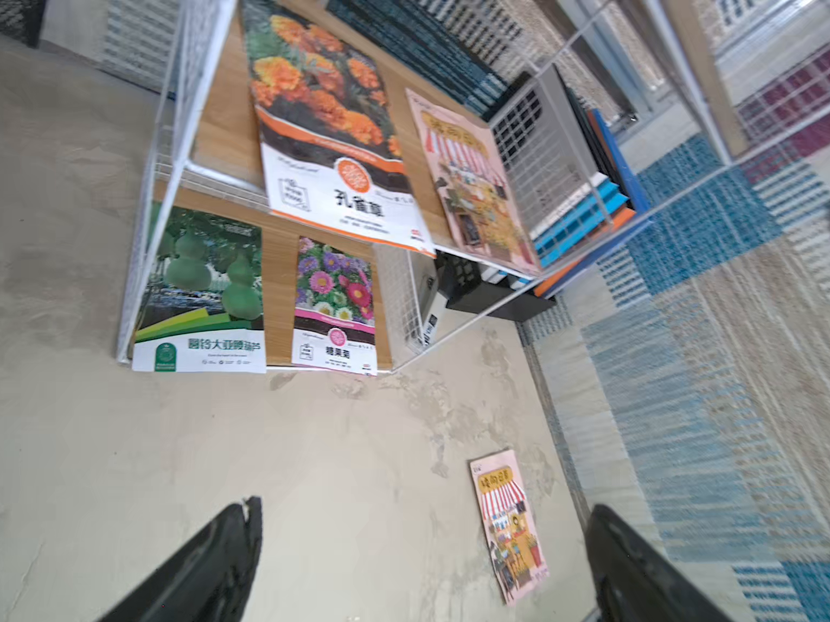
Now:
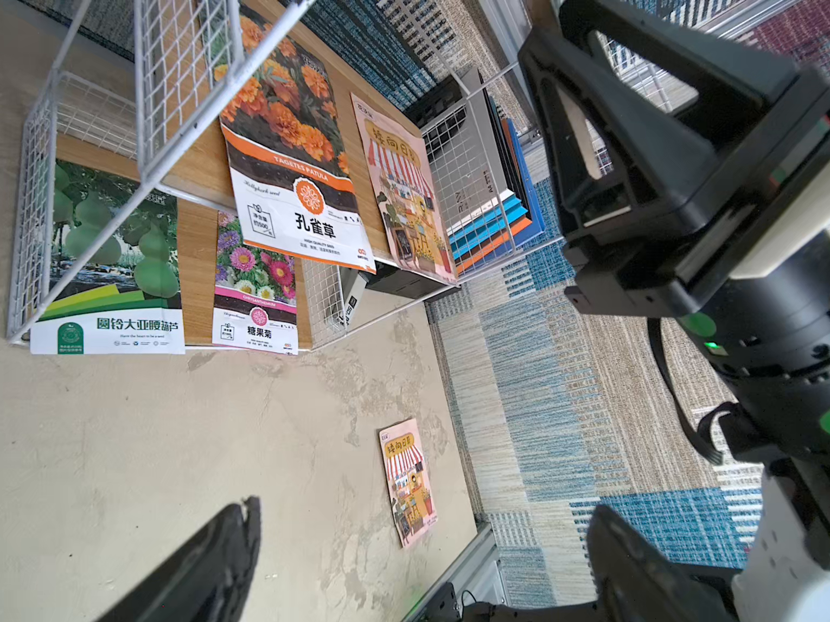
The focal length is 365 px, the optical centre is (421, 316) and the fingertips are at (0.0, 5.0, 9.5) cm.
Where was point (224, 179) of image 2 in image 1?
[256, 155]
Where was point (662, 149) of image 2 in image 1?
out of view
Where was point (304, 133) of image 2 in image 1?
[349, 118]
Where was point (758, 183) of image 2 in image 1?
out of view
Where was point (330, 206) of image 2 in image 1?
[378, 186]
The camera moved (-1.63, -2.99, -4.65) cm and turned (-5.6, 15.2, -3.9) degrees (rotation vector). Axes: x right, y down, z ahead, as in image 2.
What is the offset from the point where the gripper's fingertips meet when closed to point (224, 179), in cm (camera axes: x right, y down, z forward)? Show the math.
Match in image 1: (256, 155)
Lens distortion: small
Corrected for the turn = (256, 155) rotated by (5.6, -15.2, 3.9) degrees = (121, 58)
Disparity in y = 58 - 179 = -121 px
Pixels from centre = 58 - 316 = -258 px
Depth = (focal length · move down - pixels from centre · move ahead) / disparity = (365 · (-2.99) - (-258) · (-4.65)) / (-121) = (-1091.35 - 1199.7) / (-121) = -2291.05 / (-121) = 18.9 cm
Right of the camera ≈ -10.2 cm
Down from the camera ≈ -6.7 cm
Offset = (right, down, depth) - fingertips = (-10.2, -6.7, 18.9) - (0.0, 5.0, 9.5) = (-10.2, -11.7, 9.4) cm
Between the fingers? no
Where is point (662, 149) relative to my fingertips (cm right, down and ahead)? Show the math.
Match in image 1: out of view, so can't triangulate
Depth by eye ≈ 12.0 cm
Right of the camera ≈ 8.0 cm
Down from the camera ≈ -5.2 cm
Offset = (right, down, depth) - fingertips = (8.0, -5.2, 12.0) - (0.0, 5.0, 9.5) = (8.0, -10.2, 2.5) cm
Between the fingers? no
